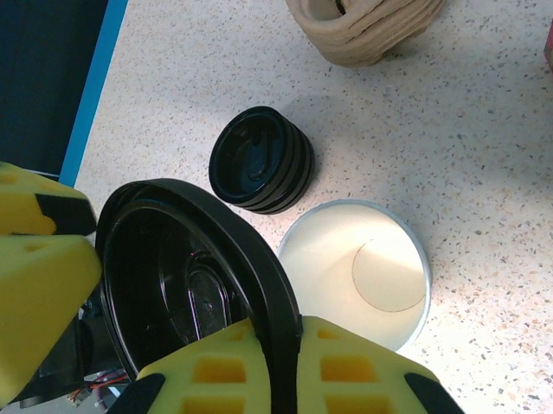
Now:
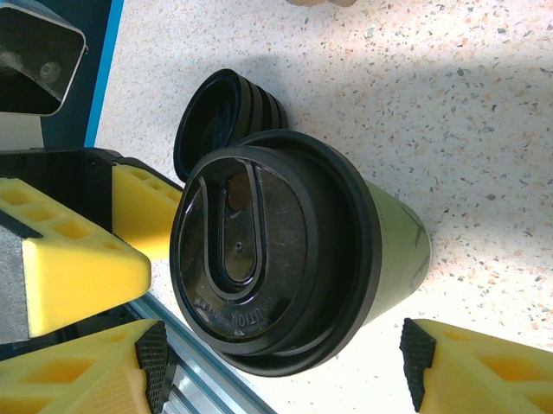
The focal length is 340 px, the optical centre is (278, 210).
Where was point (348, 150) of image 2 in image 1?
[365, 184]
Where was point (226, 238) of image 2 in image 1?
moved
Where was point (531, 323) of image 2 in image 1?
[502, 323]
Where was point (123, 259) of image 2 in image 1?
moved
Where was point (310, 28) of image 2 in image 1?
[333, 75]
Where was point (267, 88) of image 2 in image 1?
[291, 120]
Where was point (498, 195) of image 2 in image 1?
[483, 232]
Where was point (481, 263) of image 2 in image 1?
[469, 280]
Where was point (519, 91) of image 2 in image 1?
[501, 158]
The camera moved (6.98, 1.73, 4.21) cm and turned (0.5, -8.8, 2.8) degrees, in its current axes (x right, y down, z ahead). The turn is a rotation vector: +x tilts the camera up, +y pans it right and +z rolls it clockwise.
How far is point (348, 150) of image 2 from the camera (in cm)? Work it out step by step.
Same point in image 1: (365, 184)
Lens distortion: small
With the camera's turn undone = (365, 184) rotated by (-0.5, 8.8, -2.8) degrees = (422, 180)
Parallax in x = 422 - 348 = 74 px
Pixels from centre = 422 - 278 = 144 px
Depth = (focal length * move right - pixels from centre * move ahead) / parallax = (340 * 6.98 - 144 * 4.21) / 74 = (2373.2 - 606.24) / 74 = 1766.96 / 74 = 23.9 cm
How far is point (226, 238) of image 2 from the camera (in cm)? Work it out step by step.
Same point in image 1: it moved, so can't triangulate
Depth by eye ~ 12.7 cm
